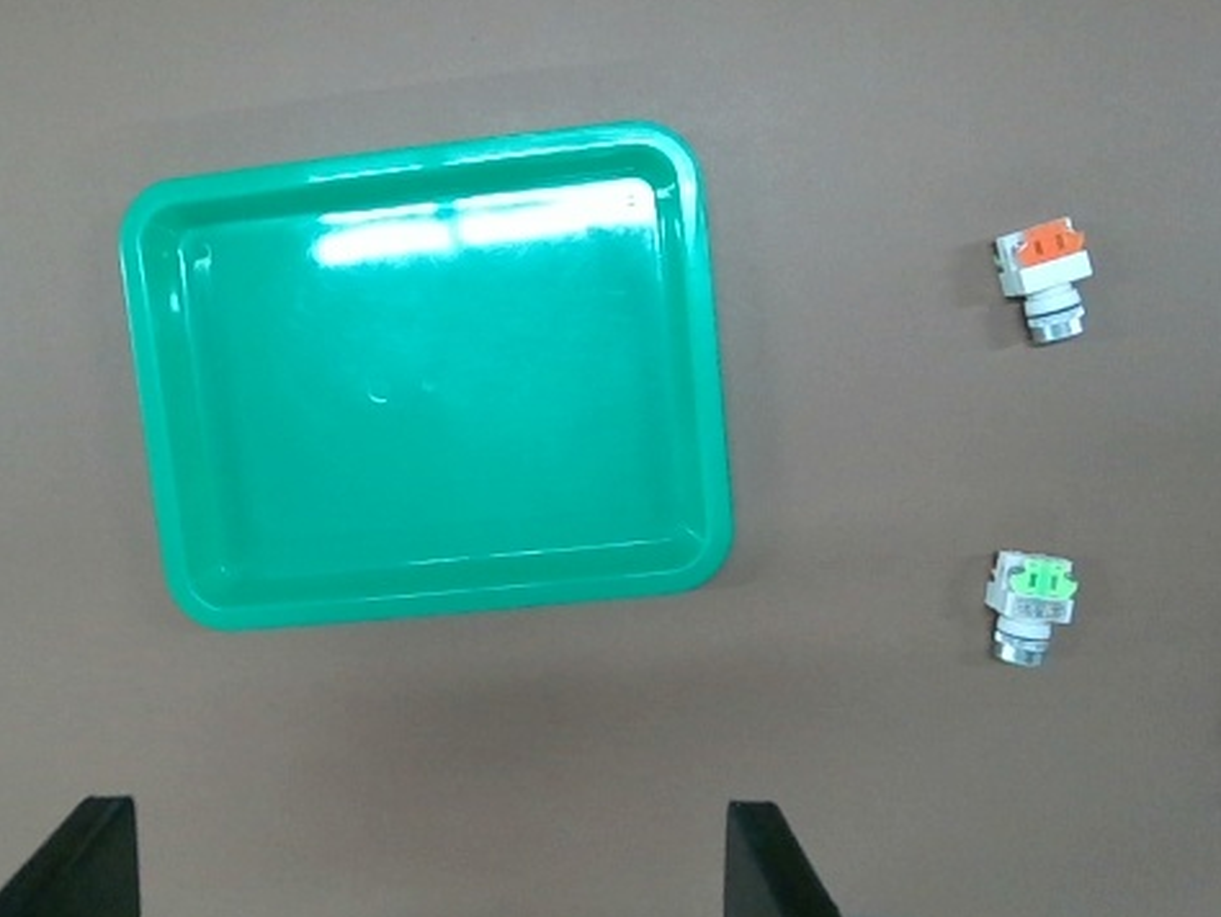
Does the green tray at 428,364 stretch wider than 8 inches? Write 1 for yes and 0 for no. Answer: 1
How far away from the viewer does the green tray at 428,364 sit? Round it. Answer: 59 centimeters
